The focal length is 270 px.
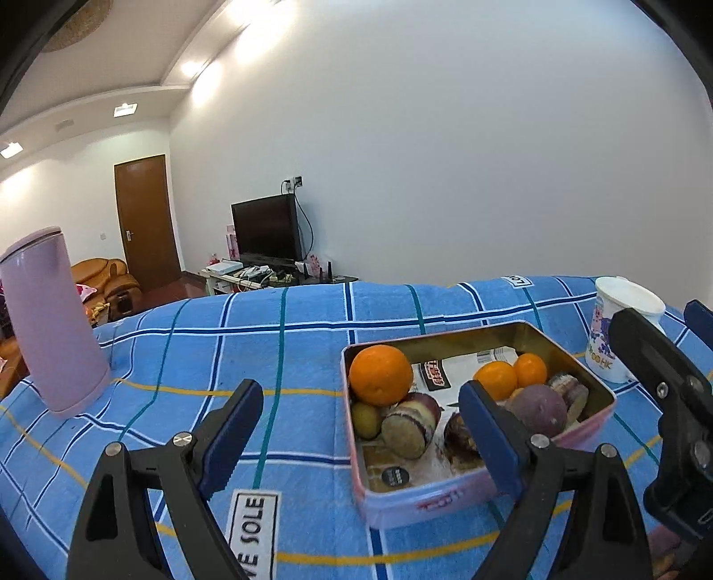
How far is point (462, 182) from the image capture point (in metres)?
1.082

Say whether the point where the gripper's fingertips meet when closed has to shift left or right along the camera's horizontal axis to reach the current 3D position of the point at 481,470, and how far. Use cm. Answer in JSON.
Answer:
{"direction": "right", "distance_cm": 6.4}

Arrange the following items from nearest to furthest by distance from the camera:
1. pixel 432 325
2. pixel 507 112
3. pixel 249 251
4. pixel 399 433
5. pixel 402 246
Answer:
pixel 399 433 < pixel 432 325 < pixel 507 112 < pixel 402 246 < pixel 249 251

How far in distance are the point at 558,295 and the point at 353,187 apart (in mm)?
1349

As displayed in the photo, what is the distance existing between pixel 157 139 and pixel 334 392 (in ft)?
15.904

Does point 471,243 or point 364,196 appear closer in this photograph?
point 471,243

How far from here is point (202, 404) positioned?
23.5 centimetres

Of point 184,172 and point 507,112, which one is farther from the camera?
point 184,172

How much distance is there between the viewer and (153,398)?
0.236m

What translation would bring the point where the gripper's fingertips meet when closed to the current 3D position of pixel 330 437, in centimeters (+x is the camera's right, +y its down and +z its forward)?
(-2.2, 6.9, 7.2)

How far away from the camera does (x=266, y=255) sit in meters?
1.911

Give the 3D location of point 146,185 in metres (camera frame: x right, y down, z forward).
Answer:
(-3.234, -1.860, 2.913)

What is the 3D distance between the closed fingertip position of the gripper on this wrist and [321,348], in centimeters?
16.5

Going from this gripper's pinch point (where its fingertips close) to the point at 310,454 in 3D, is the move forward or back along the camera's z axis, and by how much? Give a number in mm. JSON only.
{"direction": "forward", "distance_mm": 54}

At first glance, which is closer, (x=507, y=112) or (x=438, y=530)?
(x=438, y=530)

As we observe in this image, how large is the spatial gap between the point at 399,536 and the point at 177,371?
28.5 cm

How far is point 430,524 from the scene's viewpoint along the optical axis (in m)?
0.126

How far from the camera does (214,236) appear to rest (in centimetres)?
268.3

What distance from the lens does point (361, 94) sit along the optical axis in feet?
3.835

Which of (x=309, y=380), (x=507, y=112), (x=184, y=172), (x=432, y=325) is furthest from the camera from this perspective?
(x=184, y=172)

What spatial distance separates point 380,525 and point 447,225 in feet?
4.140

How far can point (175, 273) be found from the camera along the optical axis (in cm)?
367.6

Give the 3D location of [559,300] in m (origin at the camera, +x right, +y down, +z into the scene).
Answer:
(0.269, -0.009, 0.296)

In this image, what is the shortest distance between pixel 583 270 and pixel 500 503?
1.166 m

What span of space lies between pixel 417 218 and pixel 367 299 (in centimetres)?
109.5

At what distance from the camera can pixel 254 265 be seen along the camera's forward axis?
198.5 cm

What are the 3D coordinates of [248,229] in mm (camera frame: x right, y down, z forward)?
(-849, -606, 1934)
